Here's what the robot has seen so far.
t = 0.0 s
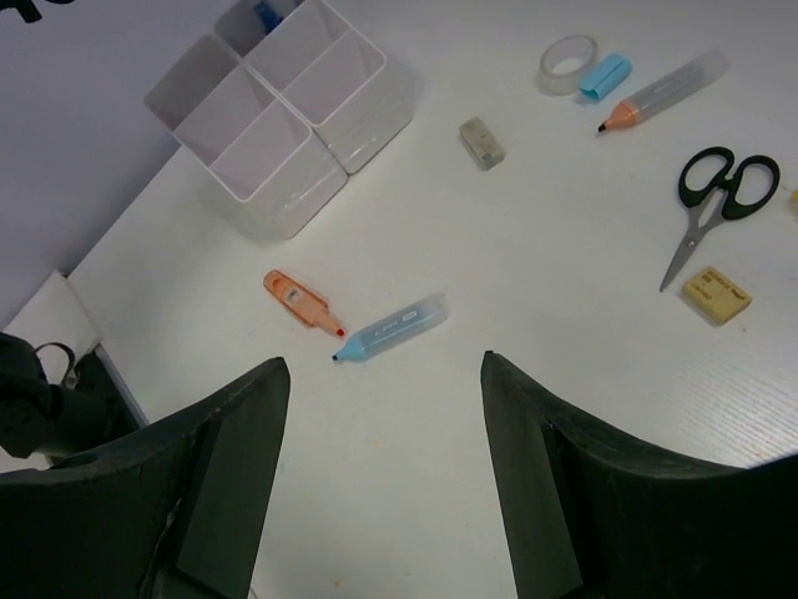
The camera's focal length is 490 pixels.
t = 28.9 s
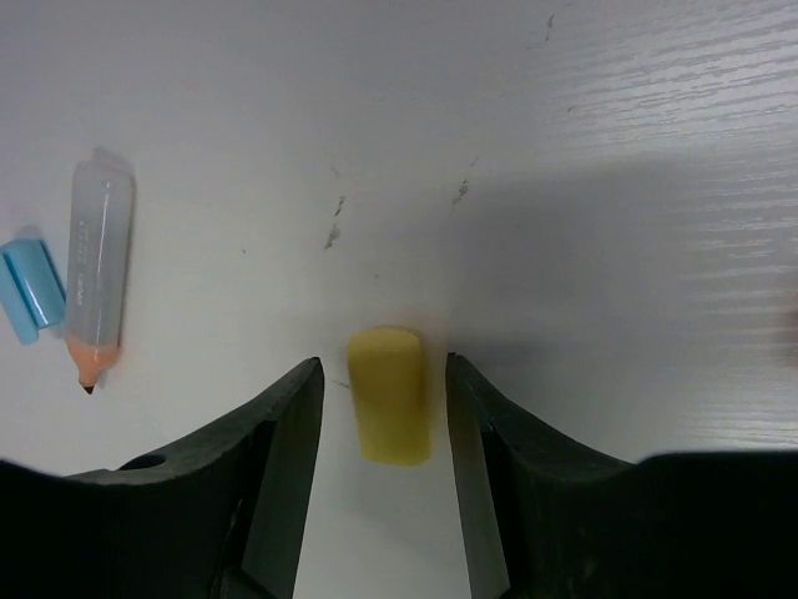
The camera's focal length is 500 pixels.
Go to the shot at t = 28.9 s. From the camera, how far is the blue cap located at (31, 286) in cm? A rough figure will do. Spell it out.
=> Twenty-one centimetres
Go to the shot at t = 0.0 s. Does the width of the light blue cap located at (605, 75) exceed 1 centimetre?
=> Yes
